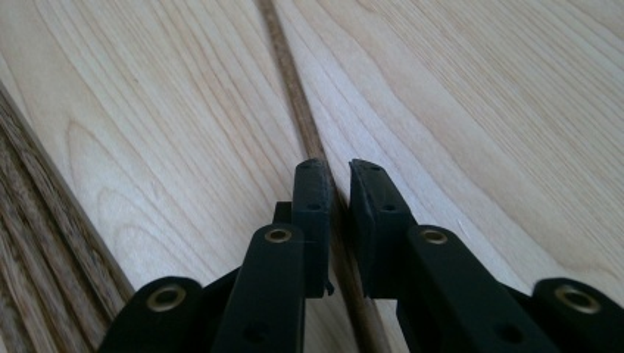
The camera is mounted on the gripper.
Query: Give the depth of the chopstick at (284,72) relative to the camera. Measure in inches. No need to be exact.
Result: I'd estimate 5 inches.
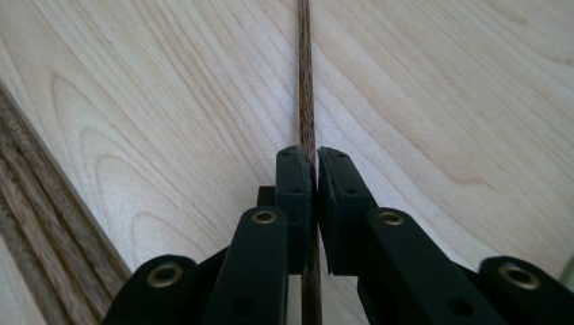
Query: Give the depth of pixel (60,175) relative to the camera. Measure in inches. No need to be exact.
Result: I'd estimate 4 inches.
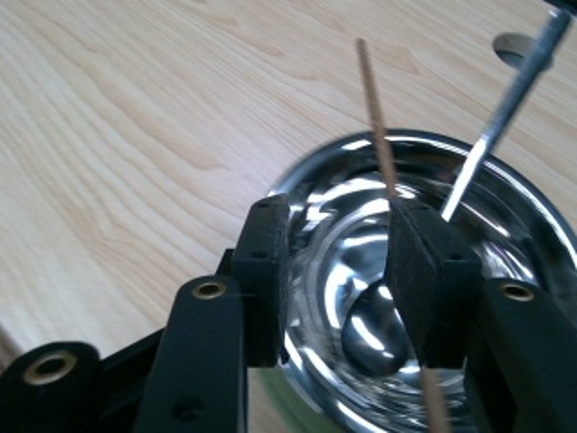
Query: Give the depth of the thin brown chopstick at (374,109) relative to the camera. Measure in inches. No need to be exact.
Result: I'd estimate 10 inches.
